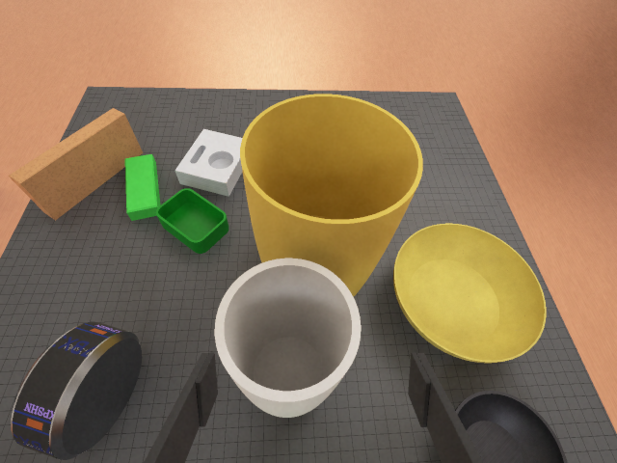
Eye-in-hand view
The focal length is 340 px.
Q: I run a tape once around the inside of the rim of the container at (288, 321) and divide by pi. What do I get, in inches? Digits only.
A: 2.8
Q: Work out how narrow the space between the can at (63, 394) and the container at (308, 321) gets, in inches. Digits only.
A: 3.2
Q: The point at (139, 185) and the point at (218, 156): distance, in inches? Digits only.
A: 3.7
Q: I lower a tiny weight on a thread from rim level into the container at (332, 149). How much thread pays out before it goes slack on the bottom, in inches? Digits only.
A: 5.8
